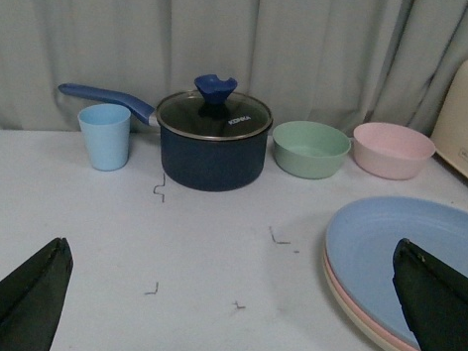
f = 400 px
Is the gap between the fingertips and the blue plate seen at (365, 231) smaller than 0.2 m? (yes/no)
no
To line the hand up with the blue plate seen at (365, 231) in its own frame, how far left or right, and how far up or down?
0.203 m to the right / 0.241 m down
